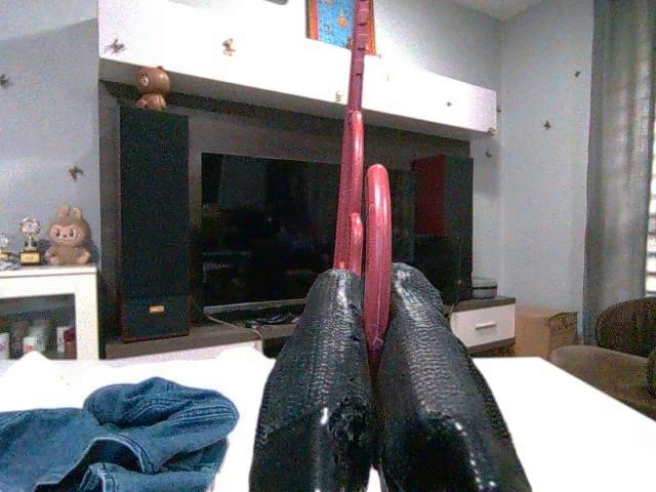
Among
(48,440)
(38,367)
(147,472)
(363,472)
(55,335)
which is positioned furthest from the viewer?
(55,335)

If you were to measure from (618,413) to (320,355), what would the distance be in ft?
2.304

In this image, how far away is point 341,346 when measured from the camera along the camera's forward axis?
6.4 cm

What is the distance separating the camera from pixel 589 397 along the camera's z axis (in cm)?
64.2

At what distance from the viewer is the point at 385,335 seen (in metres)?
0.075

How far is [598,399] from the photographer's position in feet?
2.077

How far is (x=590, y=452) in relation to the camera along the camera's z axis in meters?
0.482

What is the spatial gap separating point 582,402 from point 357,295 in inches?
27.66

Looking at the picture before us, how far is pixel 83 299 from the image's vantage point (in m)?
1.331

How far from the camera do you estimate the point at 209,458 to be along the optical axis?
1.397ft

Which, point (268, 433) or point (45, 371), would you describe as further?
point (45, 371)

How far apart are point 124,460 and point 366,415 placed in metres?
0.378

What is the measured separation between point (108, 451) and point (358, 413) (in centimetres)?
38.0

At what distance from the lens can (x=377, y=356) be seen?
0.074m

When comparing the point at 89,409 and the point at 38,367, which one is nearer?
the point at 89,409

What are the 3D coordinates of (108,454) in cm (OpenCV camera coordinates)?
(-19.0, 18.4, 34.6)

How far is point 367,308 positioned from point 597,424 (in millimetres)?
637

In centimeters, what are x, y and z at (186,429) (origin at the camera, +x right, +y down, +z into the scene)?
(-15.2, 20.0, 42.7)

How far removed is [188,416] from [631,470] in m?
0.485

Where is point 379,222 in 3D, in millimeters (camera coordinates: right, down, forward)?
(10, -3, 81)

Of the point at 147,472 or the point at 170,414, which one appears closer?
the point at 147,472

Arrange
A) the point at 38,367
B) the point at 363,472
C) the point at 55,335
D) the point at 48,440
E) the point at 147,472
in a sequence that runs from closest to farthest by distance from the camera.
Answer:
the point at 363,472 < the point at 147,472 < the point at 48,440 < the point at 38,367 < the point at 55,335

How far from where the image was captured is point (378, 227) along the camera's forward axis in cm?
8.0
